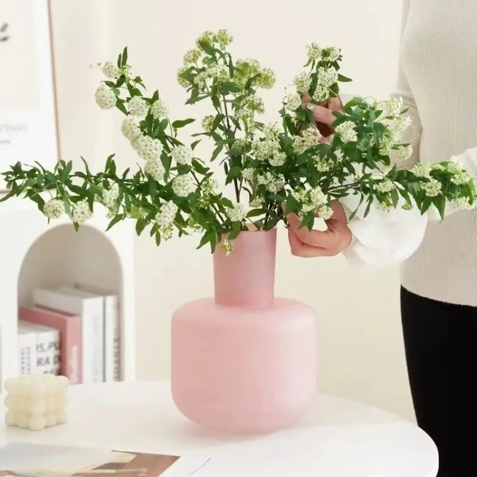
farther target (the white bubble cube candle, the pink book at 65,337)	the pink book
depth reading for the white book at 87,325	1.96 metres
real distance the pink book at 65,337 to the pink glass vase at 244,345	0.62 metres
sensor-to-pink glass vase distance	1.38 metres
